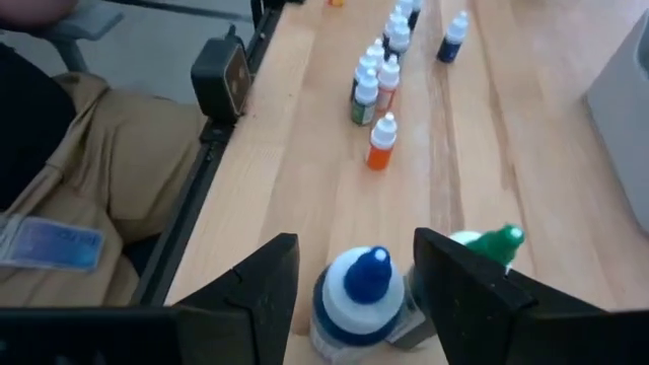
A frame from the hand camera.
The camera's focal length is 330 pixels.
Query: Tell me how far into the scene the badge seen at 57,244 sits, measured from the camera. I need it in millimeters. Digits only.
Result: 429
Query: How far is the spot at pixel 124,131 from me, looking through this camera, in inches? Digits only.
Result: 21.3
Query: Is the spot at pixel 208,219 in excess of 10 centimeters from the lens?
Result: Yes.
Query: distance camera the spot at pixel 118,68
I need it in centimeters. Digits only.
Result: 145.1
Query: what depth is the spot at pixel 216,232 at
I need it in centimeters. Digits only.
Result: 21.9
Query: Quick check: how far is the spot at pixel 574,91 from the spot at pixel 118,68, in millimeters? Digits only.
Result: 1679
